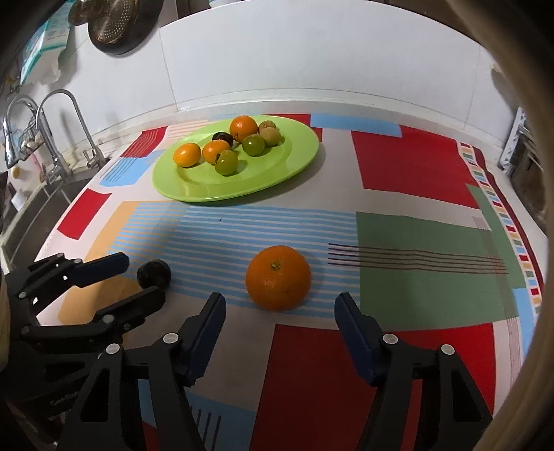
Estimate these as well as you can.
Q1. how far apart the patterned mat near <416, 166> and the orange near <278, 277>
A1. About 25.4 centimetres

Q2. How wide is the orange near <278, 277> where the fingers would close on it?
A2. About 4.0 centimetres

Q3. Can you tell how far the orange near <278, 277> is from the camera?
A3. About 11.9 centimetres

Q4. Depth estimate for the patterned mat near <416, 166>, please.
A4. About 23.9 centimetres

